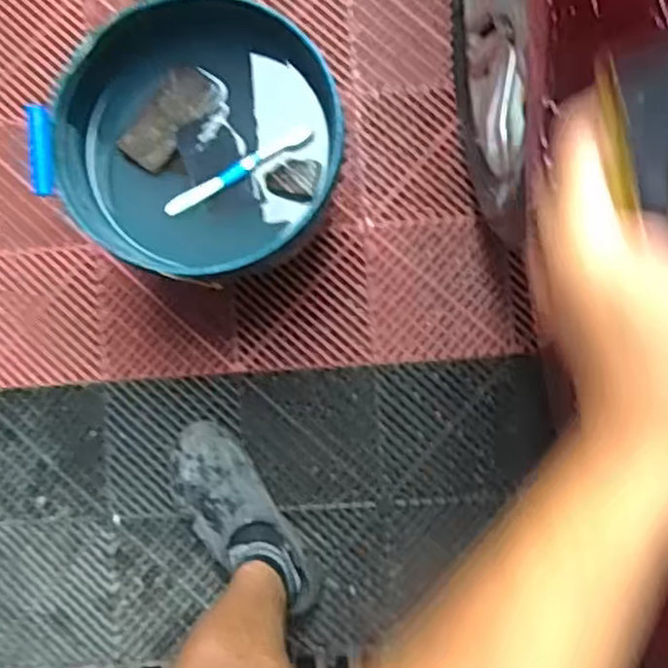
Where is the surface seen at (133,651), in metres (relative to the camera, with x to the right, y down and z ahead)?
(-0.296, 0.468, 1.156)

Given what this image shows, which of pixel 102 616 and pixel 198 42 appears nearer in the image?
pixel 198 42

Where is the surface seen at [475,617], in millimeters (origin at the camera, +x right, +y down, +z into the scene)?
(53, 106, 293)

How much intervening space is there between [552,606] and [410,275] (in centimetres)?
84.4

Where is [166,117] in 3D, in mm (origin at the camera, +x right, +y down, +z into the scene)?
(-197, -255, 879)

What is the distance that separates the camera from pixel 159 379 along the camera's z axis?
1.137 metres

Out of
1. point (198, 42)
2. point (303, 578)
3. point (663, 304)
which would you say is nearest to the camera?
point (663, 304)

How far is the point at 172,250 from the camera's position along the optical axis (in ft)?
2.806

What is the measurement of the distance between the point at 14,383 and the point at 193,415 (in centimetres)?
29.4

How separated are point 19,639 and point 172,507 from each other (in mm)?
307

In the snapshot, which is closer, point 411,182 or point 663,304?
point 663,304

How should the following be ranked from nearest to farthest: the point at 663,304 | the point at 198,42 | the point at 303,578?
the point at 663,304
the point at 198,42
the point at 303,578

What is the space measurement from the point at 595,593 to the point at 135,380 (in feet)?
3.104

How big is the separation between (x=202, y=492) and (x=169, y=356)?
20.7 cm

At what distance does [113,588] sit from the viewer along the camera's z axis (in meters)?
1.140

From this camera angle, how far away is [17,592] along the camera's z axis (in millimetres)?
1161

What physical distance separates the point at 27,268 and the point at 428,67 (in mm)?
682

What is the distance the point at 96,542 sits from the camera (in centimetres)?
114.0

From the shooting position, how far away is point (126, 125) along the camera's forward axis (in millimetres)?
866

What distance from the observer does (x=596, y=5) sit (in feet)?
1.279

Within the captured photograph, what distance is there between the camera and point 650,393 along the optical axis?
10.93 inches

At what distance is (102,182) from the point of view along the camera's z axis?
2.856 feet

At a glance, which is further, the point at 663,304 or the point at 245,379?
the point at 245,379
